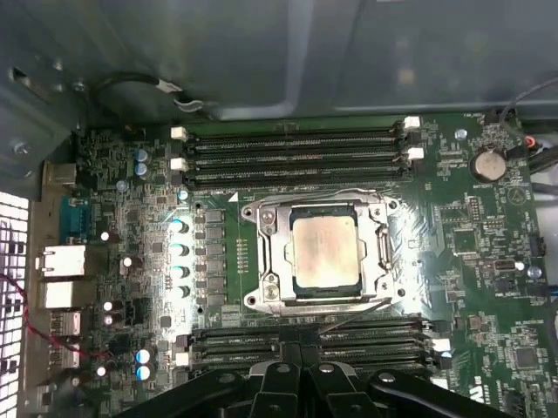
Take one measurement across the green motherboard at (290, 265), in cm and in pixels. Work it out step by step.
Actual size ≈ 28.4 cm
Edge pixels: (109, 265), (543, 265)
Size in the image = 543 - 109 = 434 px
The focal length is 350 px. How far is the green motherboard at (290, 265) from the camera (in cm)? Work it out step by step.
Distance = focal length · actual size / size in the image = 350 · 28.4 / 434 = 22.9 cm
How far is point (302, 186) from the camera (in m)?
0.231
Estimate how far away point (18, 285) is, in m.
0.180
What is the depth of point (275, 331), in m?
0.213
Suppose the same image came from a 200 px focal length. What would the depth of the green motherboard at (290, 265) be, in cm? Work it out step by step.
Distance = focal length · actual size / size in the image = 200 · 28.4 / 434 = 13.1 cm
